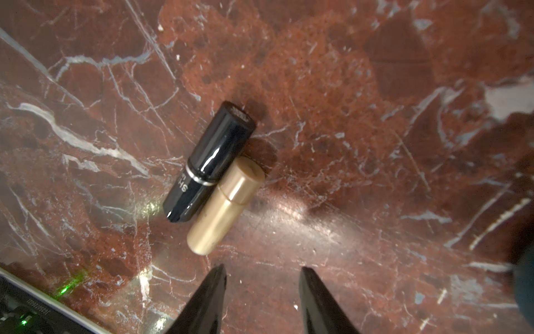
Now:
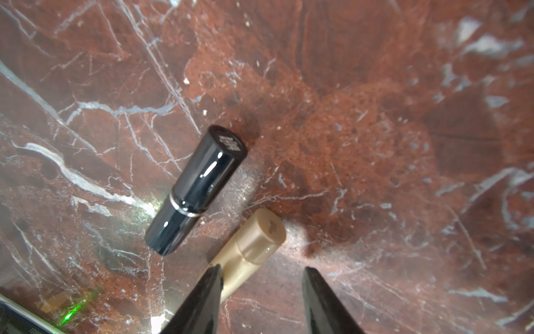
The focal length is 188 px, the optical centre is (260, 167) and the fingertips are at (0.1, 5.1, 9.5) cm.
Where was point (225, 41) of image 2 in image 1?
out of view
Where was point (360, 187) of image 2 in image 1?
[316, 118]
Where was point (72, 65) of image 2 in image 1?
[59, 20]
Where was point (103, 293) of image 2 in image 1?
[95, 255]
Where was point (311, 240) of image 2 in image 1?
[278, 177]
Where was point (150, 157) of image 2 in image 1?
[132, 107]
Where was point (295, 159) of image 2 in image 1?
[259, 96]
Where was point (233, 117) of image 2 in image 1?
[203, 60]
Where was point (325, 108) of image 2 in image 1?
[281, 43]
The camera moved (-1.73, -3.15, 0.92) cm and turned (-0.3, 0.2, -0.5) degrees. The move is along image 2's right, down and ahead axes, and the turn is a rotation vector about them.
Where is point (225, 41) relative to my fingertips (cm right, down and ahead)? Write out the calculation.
Match in image 1: out of view, so can't triangulate
Depth ≈ 8.0 cm
Right of the camera ≈ -1.5 cm
Down from the camera ≈ -5.0 cm
From the fingertips = (right, down, depth) − fingertips = (-1.5, -5.0, 8.0) − (0.1, 5.1, 9.5) = (-1.6, -10.1, -1.5) cm
Between the fingers? no
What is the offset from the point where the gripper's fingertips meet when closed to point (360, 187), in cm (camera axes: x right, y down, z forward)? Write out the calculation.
Match in image 1: (316, 118)
Lens distortion: small, but non-square pixels can throw off triangulation
Depth ≈ 8.6 cm
Right of the camera = (x − centre x) × depth ÷ focal length = (360 − 260) × 8.6 ÷ 188 = 4.6 cm
Down from the camera = (y − centre y) × depth ÷ focal length = (187 − 167) × 8.6 ÷ 188 = 0.9 cm
From the fingertips = (right, down, depth) − fingertips = (4.6, 0.9, 8.6) − (0.1, 5.1, 9.5) = (4.5, -4.2, -0.9) cm
Between the fingers? no
